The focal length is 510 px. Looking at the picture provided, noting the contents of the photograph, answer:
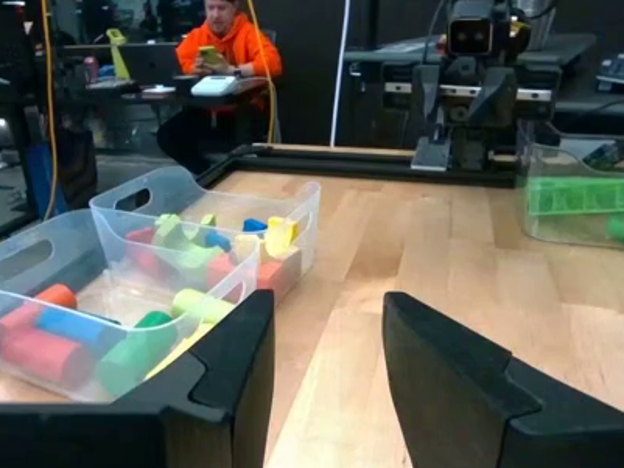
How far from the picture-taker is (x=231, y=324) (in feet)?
0.28

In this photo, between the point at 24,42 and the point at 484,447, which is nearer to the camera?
the point at 484,447

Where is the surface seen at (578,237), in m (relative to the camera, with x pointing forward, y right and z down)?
(0.568, 0.288, 0.003)

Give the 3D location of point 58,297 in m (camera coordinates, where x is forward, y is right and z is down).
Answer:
(0.405, -0.212, 0.053)

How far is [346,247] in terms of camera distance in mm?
557

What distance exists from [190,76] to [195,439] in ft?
7.56

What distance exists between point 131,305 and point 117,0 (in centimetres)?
317.7

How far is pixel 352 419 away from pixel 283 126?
2436 mm

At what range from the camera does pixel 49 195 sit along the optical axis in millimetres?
2698

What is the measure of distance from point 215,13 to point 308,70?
531mm

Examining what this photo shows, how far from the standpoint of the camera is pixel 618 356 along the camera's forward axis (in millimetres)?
386

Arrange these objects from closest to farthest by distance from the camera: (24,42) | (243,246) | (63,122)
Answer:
(243,246) → (24,42) → (63,122)

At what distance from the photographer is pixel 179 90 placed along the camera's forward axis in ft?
6.96

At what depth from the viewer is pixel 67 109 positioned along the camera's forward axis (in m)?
2.59

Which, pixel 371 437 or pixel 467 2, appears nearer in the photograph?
pixel 371 437

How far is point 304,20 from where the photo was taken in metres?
2.40

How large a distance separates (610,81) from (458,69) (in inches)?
25.70

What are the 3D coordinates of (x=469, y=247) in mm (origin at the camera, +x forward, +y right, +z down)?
(554, 167, 15)

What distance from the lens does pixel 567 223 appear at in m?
0.57

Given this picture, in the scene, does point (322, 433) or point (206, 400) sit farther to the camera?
point (322, 433)

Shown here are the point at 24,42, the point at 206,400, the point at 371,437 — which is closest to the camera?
the point at 206,400

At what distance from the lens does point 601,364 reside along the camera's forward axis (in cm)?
37.9

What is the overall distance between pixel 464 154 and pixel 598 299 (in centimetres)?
33.3
